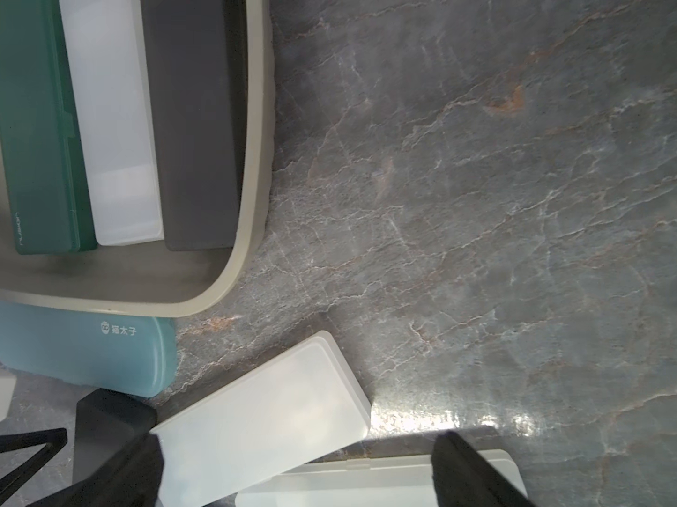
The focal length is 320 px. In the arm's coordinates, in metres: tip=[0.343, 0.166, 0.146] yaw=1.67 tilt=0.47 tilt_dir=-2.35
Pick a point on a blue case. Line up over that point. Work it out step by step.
Blue case: at (114, 352)
Going straight down, the gripper lands at: (353, 331)
Gap right in the picture ≈ -0.199 m
Gap up in the picture ≈ -0.031 m
Picture right, in the arm's axes = (cos(yaw), sin(yaw)) = (cos(1.67), sin(1.67)) = (-0.099, 0.995)
Picture up, in the arm's axes = (-sin(yaw), cos(yaw)) = (-0.995, -0.099)
Move = gap right × picture right + gap up × picture up = -0.199 × (-0.099, 0.995) + (-0.031) × (-0.995, -0.099) = (0.051, -0.195) m
New position = tip + move = (0.343, 0.166) + (0.051, -0.195) = (0.394, -0.029) m
Distance to move = √(0.051² + (-0.195)²) = 0.202 m
Lined up before moving (within 0.02 m)? 0.202 ≥ 0.02, so no
